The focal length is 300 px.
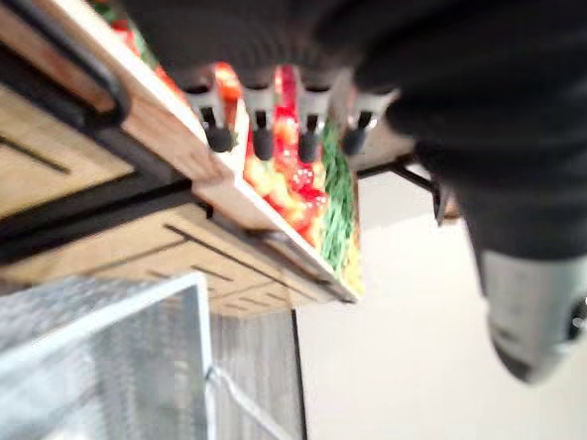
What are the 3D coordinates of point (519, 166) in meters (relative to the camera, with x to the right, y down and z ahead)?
(0.052, -0.012, 0.070)

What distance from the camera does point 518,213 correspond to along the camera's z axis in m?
0.08

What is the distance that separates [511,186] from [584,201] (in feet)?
0.07

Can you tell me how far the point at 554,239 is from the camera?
0.293 ft

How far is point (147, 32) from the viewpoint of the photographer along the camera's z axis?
2.92 inches

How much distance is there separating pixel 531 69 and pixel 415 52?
19 mm

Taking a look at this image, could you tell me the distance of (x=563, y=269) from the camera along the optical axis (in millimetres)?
97

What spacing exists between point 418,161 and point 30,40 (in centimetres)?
19.9

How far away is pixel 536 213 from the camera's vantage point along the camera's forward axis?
0.261ft

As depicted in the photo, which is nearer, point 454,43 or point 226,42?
point 454,43

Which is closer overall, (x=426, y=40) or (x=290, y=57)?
(x=426, y=40)

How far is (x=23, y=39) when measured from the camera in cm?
15.4

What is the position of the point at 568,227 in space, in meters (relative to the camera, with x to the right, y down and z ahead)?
(0.076, 0.002, 0.083)

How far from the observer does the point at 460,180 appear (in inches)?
3.13

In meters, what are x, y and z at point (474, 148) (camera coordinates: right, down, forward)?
(0.041, -0.016, 0.069)

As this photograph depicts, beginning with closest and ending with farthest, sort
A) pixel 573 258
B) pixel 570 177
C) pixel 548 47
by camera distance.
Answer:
pixel 548 47
pixel 570 177
pixel 573 258

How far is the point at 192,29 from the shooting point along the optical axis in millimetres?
71

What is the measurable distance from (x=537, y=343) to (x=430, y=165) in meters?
0.14

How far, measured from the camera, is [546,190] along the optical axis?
7.1 centimetres

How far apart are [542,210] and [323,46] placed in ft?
0.23

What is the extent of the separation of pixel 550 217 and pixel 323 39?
0.07 meters

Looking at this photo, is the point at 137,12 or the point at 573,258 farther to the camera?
the point at 573,258

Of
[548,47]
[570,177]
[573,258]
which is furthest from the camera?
[573,258]
